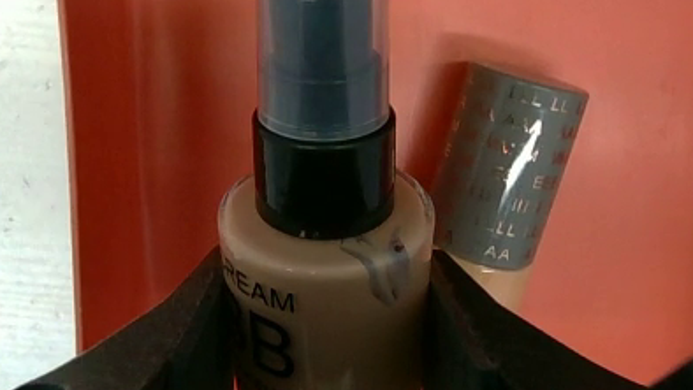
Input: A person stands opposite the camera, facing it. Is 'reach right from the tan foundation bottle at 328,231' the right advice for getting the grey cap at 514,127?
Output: No.
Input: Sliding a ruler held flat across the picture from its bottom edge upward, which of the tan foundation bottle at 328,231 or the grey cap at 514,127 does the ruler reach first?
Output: The tan foundation bottle.
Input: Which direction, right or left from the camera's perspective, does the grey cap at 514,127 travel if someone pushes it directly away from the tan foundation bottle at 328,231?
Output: Right.
